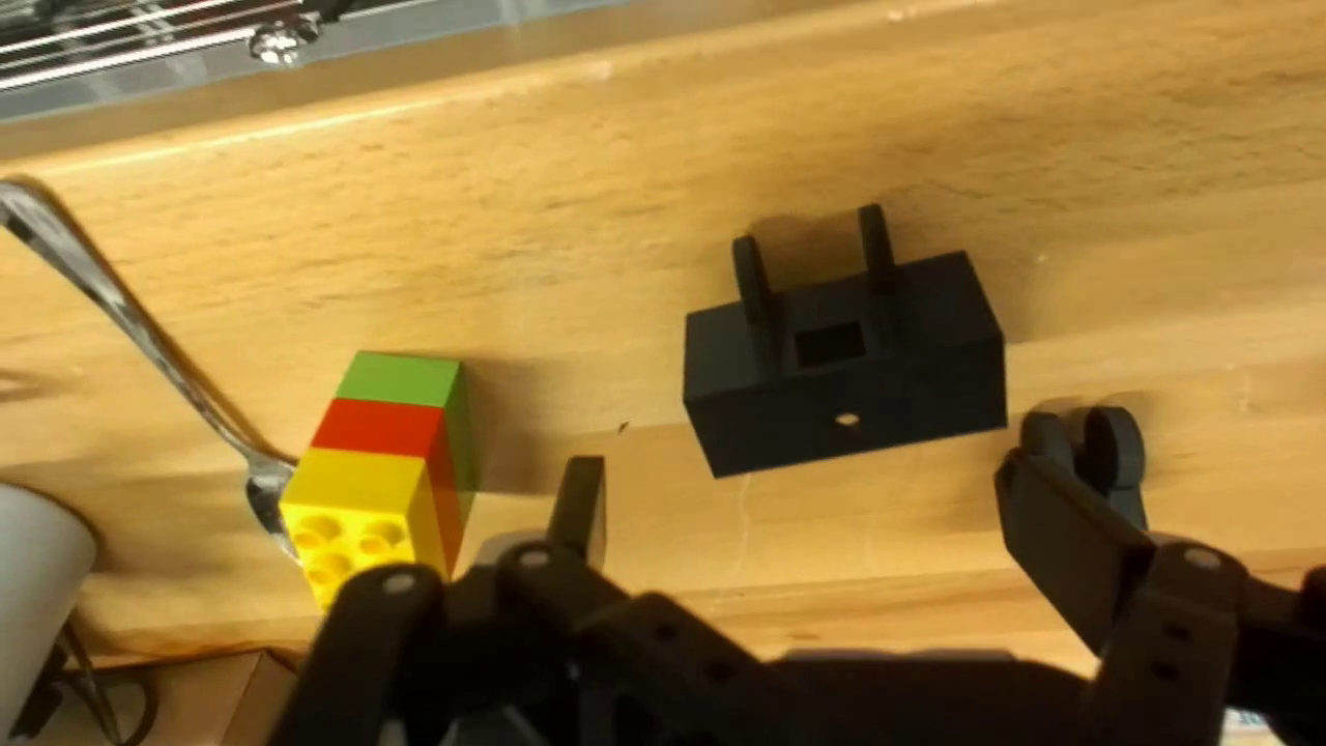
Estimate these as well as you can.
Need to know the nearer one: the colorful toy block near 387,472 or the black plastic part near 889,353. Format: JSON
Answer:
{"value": "black plastic part"}
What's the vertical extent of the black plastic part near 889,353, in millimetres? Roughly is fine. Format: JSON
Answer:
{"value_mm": 45}
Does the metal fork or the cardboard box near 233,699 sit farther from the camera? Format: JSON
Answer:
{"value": "cardboard box"}
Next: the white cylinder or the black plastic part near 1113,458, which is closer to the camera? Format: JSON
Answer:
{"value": "black plastic part"}
